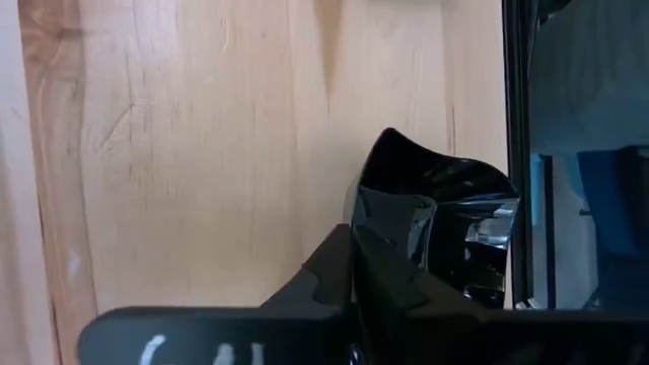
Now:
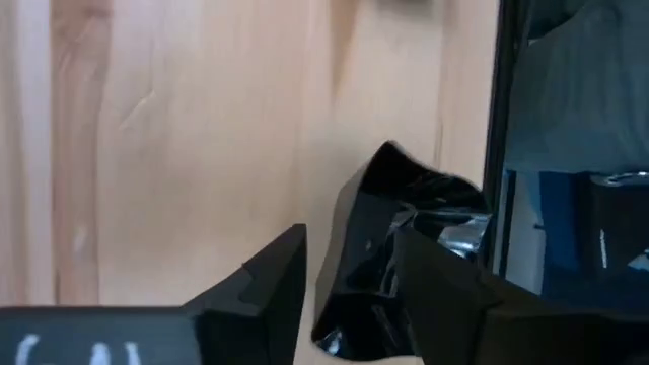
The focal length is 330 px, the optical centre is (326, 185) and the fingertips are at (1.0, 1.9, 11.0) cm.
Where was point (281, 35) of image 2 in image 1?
[264, 33]
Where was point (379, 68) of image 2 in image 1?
[375, 55]
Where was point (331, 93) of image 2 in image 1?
[325, 89]
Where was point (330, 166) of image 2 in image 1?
[332, 168]
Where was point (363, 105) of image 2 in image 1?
[362, 98]
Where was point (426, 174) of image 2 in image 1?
[440, 162]
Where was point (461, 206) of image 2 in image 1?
[486, 193]
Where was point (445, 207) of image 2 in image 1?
[468, 196]
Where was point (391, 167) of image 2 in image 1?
[397, 158]
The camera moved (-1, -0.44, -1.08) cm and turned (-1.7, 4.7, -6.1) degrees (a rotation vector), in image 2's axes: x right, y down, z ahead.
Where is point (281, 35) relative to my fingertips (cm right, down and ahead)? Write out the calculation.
In image 1: (264, 33)
Lens distortion: small
Corrected for the turn = (264, 33) rotated by (1.7, -4.7, 6.1) degrees = (252, 11)
Disparity in x = 252 - 281 = -29 px
Pixels from centre = 252 - 326 = -74 px
Depth = (focal length × move right - pixels from centre × move ahead) / disparity = (330 × (-1) - (-74) × (-1.08)) / (-29) = (-330 - 79.92) / (-29) = -409.92 / (-29) = 14.1 cm
Right of the camera = (x - centre x) × depth / focal length = (281 - 326) × 14.1 / 330 = -1.9 cm
Down from the camera = (y - centre y) × depth / focal length = (35 - 185) × 14.1 / 330 = -6.4 cm
From the fingertips = (right, down, depth) - fingertips = (-1.9, -6.4, 14.1) - (1.0, 1.9, 11.0) = (-2.9, -8.3, 3.1) cm
Between the fingers? no
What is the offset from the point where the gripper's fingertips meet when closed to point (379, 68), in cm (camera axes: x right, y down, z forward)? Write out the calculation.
In image 1: (375, 55)
Lens distortion: small
Corrected for the turn = (375, 55) rotated by (1.7, -4.7, 6.1) degrees = (362, 50)
Disparity in y = 50 - 68 = -18 px
Pixels from centre = 50 - 185 = -135 px
Depth = (focal length × move down - pixels from centre × move ahead) / disparity = (330 × (-0.44) - (-135) × (-1.08)) / (-18) = (-145.2 - 145.8) / (-18) = -291 / (-18) = 16.2 cm
Right of the camera = (x - centre x) × depth / focal length = (379 - 326) × 16.2 / 330 = 2.6 cm
Down from the camera = (y - centre y) × depth / focal length = (68 - 185) × 16.2 / 330 = -5.7 cm
From the fingertips = (right, down, depth) - fingertips = (2.6, -5.7, 16.2) - (1.0, 1.9, 11.0) = (1.6, -7.6, 5.2) cm
Between the fingers? no
